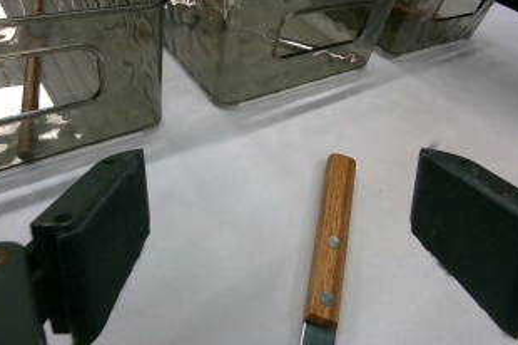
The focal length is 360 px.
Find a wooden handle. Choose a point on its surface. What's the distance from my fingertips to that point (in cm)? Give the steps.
Where the fingertips would meet: at (283, 168), depth ~ 11.4 cm
Wooden handle: at (321, 308), depth ~ 14.4 cm
Ahead = object depth - fingertip depth = 14.4 - 11.4 = 3.0 cm
Right of the fingertips ~ 1.8 cm
Down from the fingertips ~ 5.8 cm
Total distance = sqrt(ahead**2 + right**2 + down**2) = sqrt(3.0**2 + 1.8**2 + 5.8**2) = 6.8 cm
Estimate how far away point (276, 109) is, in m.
0.249
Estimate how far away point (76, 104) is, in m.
0.173
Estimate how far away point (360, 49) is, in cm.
28.3
